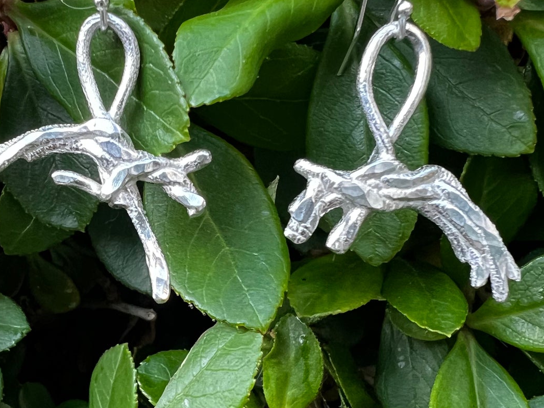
<question>How wide do my fingers need to spread to hold the green leaf at pixel (224, 238)? Use cm. A rough figure will do. Answer in a sentence.</question>
<answer>The green leaf at pixel (224, 238) has a width of 2 cm.</answer>
<question>Tell me the distance between the camera and the green leaf at pixel (224, 238). Use cm. A rough figure will do. Answer in a sentence.</question>
<answer>Judging by eye, the green leaf at pixel (224, 238) is 15 cm from the camera.</answer>
<question>How far is the silver earring at pixel (98, 142) from where the picture was taken? Use cm. A rough figure will do. Answer in a sentence.</question>
<answer>The depth of the silver earring at pixel (98, 142) is 14 cm.</answer>
